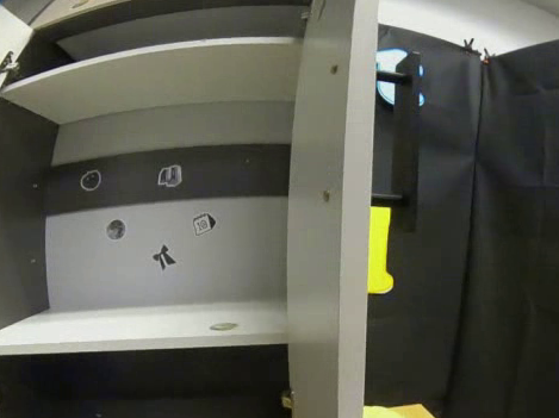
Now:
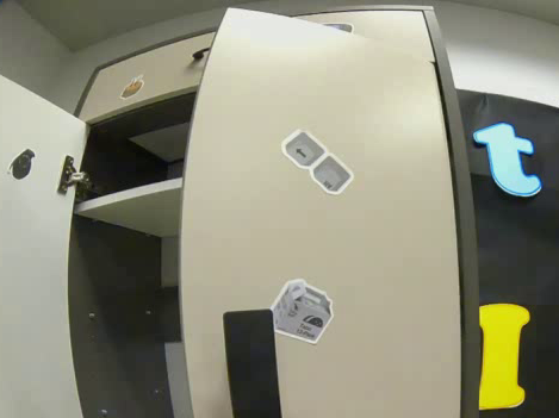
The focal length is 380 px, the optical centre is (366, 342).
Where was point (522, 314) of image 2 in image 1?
[390, 210]
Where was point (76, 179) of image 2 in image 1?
[10, 67]
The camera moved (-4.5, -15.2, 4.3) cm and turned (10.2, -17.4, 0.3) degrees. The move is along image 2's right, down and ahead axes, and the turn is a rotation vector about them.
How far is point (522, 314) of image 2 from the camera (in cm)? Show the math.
Match in image 1: (390, 210)
Lens distortion: too large to triangulate
Depth: about 95.2 cm
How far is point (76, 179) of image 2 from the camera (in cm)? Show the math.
Match in image 1: (10, 67)
Lens distortion: too large to triangulate
Depth: about 35.2 cm
